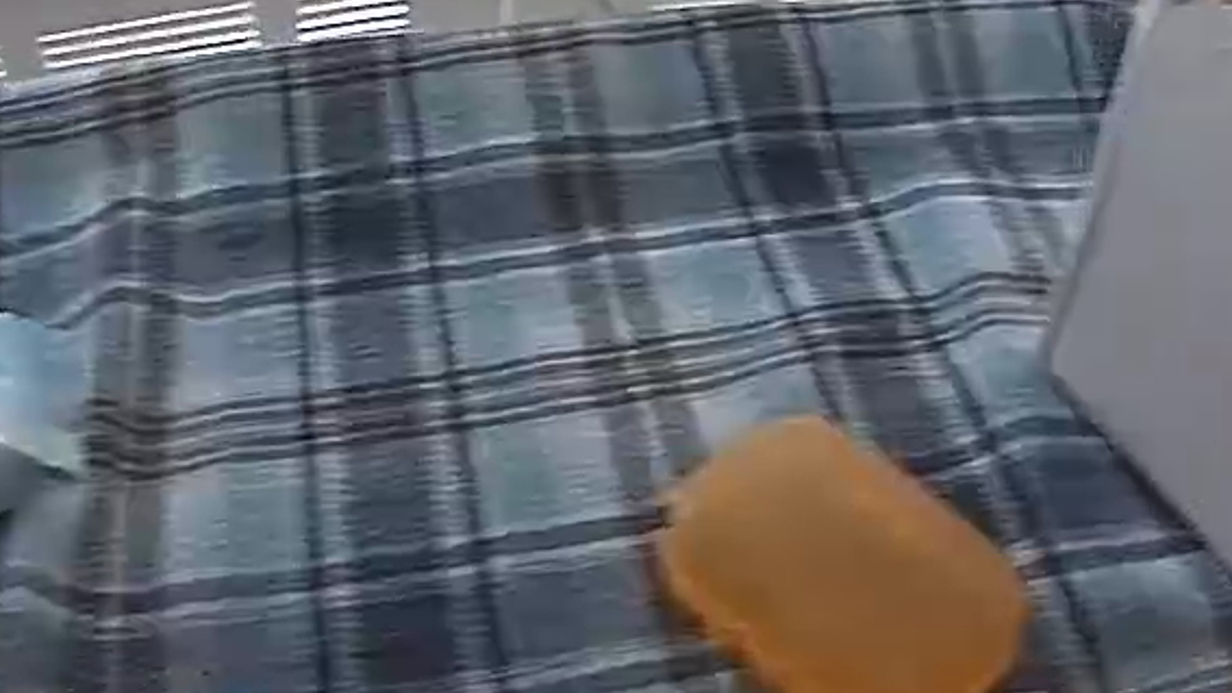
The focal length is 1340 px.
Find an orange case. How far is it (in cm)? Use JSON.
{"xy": [809, 552], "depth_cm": 21.2}
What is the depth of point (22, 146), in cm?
30.3
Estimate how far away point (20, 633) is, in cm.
20.6
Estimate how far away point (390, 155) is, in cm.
30.5
